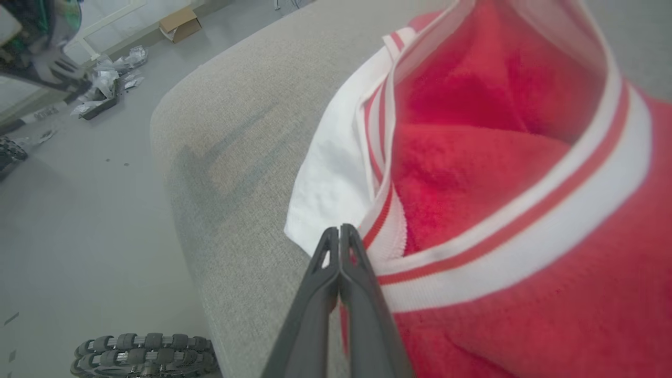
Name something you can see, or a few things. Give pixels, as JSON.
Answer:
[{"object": "garment", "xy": [499, 184]}]

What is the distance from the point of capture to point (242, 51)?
38.6 centimetres

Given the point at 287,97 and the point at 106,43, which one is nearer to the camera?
the point at 287,97

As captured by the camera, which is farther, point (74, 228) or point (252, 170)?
point (74, 228)

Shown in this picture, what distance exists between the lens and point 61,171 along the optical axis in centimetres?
100.9

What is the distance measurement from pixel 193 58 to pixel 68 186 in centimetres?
77.3

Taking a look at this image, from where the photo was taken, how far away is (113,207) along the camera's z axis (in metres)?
0.800

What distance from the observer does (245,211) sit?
171mm

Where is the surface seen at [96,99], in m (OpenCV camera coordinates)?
(-1.116, -0.413, 1.165)

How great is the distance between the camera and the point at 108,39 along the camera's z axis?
4.324 feet

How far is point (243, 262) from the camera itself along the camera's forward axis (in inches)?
5.83

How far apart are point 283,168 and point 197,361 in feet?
1.250

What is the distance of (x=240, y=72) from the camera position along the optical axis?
33.1 centimetres

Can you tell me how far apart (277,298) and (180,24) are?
1665mm

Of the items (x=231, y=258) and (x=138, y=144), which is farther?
(x=138, y=144)

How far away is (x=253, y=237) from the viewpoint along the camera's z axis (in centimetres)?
15.6

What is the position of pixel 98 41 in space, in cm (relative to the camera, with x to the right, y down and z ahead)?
(-125.3, -77.5, 130.1)

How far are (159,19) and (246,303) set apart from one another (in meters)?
1.840
